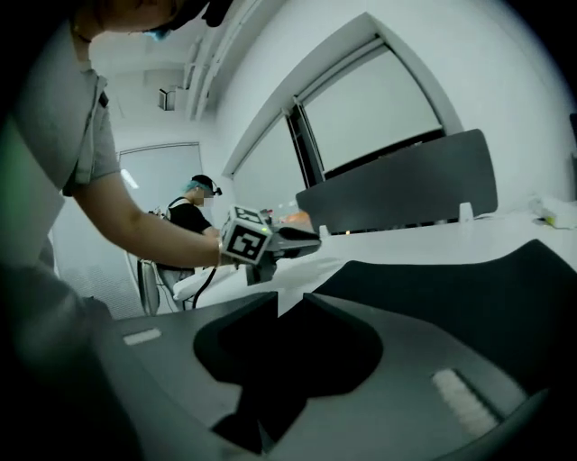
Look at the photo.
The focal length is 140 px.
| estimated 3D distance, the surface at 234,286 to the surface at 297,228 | 24.4 cm |
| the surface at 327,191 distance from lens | 57.4 cm |
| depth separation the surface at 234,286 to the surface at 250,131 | 71.9 cm |
